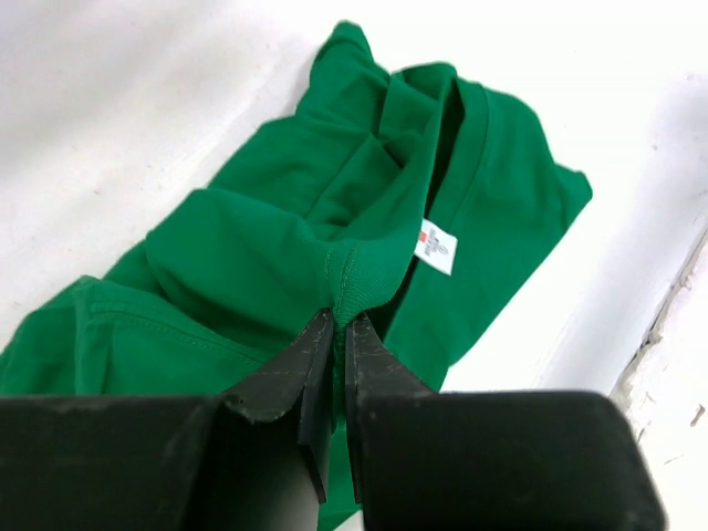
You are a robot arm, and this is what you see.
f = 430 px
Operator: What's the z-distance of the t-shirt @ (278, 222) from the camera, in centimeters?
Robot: 23.2 cm
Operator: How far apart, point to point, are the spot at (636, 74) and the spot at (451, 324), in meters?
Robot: 0.300 m
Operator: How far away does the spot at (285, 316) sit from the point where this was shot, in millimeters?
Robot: 226 mm
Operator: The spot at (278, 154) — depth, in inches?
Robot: 11.3 in
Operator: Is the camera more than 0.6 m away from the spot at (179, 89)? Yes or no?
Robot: no
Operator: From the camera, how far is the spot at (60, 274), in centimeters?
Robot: 28.1 cm
